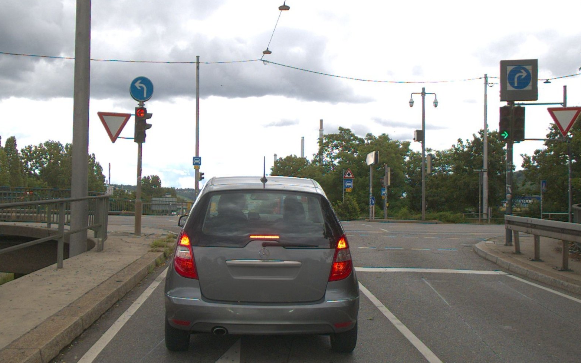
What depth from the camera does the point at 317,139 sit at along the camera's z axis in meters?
77.3

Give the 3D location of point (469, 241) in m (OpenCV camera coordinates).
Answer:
(5.39, 1.73, 18.23)

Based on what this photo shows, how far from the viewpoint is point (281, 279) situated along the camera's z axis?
5039 mm

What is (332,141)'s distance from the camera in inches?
2898

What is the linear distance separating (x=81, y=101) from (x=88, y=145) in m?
0.81

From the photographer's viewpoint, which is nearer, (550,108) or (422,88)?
(550,108)

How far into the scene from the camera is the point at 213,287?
4999 mm

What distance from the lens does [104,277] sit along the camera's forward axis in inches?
322

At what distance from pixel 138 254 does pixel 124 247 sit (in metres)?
1.15

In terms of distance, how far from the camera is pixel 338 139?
73298mm

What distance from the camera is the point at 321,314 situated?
5048 mm

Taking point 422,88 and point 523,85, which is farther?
point 422,88

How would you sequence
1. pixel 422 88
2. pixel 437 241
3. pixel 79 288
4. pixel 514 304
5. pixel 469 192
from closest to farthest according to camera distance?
pixel 79 288
pixel 514 304
pixel 437 241
pixel 422 88
pixel 469 192

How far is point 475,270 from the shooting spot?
37.7 feet

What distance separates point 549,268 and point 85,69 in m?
9.26

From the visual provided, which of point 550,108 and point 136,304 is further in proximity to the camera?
point 550,108

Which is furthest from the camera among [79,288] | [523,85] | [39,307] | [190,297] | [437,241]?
[437,241]

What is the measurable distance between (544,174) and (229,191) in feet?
154

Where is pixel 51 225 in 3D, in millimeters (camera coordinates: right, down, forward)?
(-6334, 1113, 15674)

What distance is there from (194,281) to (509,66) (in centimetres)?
1296

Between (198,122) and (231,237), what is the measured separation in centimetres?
4188

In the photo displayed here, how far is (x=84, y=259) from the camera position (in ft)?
33.4

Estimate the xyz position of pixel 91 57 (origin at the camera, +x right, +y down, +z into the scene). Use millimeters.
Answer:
(-3882, -2302, 11537)
